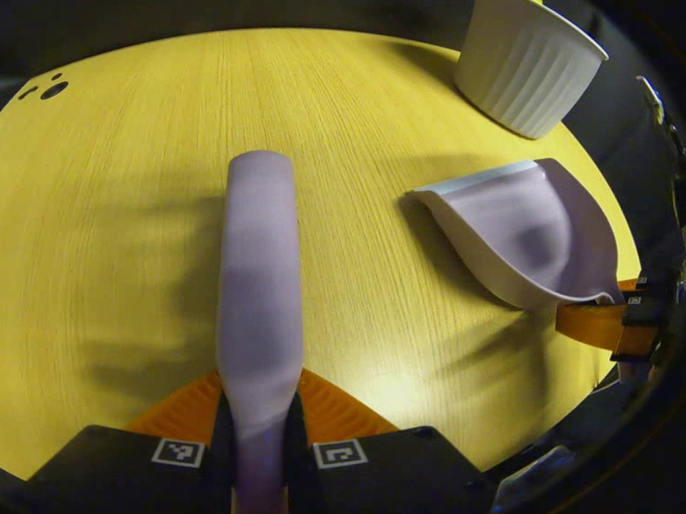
Query: Checking: how far is the point at (243, 205) from my camera right now? No need to be exact.
Result: 13 centimeters
Query: Is the point at (302, 103) in excess of 10 centimeters from the lens? Yes or no?
Result: Yes
Query: In this picture, how far from the camera is the point at (414, 194)? No need to be exact.
Result: 23 centimeters
Query: What distance separates the point at (94, 355) from the point at (96, 333)? No need to be exact.
Result: 2 centimeters
Query: Distance of the point at (302, 103) relative to the point at (151, 59)? No need to be exact.
Result: 25 centimeters
Query: quick q: the point at (96, 333) under 7.9 centimeters from the cam? Yes or no?
Result: No
